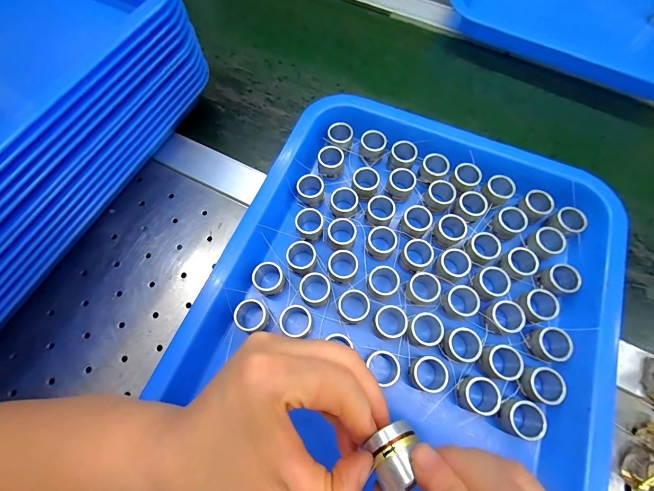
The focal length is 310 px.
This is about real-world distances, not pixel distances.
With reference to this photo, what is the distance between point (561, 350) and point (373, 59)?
363 millimetres

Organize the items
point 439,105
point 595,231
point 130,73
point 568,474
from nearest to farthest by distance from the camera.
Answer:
point 568,474, point 130,73, point 595,231, point 439,105

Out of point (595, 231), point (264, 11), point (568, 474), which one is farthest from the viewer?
point (264, 11)

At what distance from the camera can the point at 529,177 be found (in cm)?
29.0

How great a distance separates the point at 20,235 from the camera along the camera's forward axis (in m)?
0.22

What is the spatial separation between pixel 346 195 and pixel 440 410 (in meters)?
0.19

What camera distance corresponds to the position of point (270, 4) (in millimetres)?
418

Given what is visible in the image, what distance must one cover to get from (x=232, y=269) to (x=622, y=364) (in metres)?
0.33

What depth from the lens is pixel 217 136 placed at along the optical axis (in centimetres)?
33.5

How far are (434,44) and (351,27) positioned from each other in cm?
10.8

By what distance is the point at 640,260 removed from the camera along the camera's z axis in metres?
0.29

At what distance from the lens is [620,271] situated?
0.24 metres

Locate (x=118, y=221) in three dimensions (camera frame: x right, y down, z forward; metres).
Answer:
(-0.198, -0.023, 0.295)

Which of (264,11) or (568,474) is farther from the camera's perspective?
(264,11)

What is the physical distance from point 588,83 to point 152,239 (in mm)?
519

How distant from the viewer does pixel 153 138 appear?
0.28 metres

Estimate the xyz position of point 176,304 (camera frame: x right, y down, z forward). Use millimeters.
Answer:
(-132, 51, 271)

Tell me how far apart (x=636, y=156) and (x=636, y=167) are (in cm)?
1.7

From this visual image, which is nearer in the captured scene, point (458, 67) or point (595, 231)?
point (595, 231)

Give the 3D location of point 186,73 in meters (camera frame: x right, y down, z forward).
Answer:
(-0.129, -0.158, 0.287)

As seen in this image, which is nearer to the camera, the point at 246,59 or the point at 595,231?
the point at 595,231

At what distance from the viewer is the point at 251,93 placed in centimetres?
36.1

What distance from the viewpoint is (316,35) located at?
393 mm
